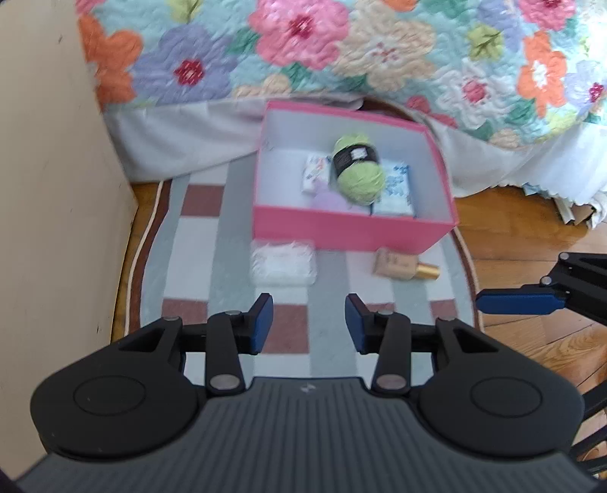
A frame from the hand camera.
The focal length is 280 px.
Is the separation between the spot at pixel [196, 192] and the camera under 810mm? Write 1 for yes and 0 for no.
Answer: 1
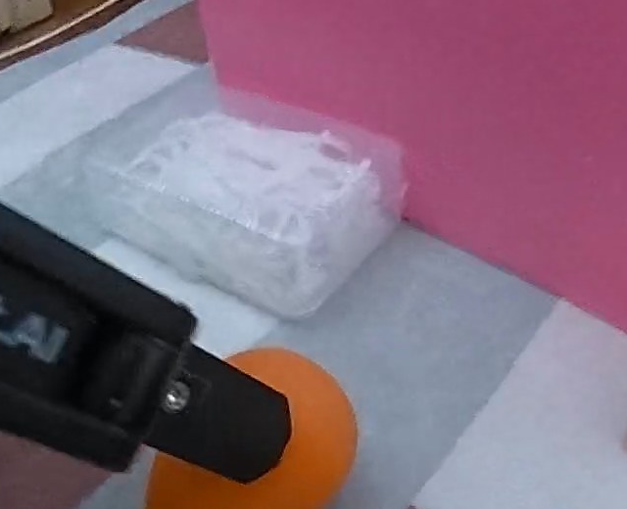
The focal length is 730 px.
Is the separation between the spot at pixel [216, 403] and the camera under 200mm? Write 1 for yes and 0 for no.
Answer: 1
